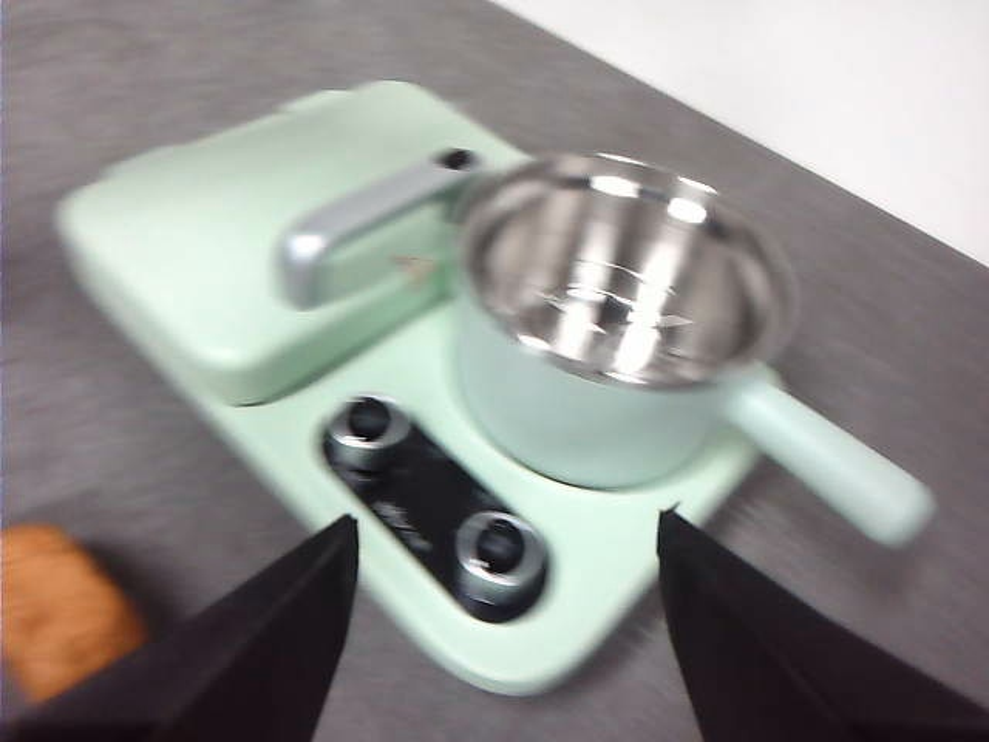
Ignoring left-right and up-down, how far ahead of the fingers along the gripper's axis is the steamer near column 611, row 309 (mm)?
Roughly 270 mm ahead of the tips.
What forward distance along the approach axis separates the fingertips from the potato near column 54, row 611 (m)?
About 0.129 m.
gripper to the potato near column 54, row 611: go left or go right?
I'd say left.
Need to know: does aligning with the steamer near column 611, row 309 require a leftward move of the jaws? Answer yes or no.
No
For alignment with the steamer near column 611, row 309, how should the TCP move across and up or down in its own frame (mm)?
Move the gripper 58 mm right and 38 mm down.
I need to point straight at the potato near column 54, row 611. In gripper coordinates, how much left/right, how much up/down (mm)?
To center the potato near column 54, row 611 on the tool axis, the gripper moves 187 mm left and 126 mm down.
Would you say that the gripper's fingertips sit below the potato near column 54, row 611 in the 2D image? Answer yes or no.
No.
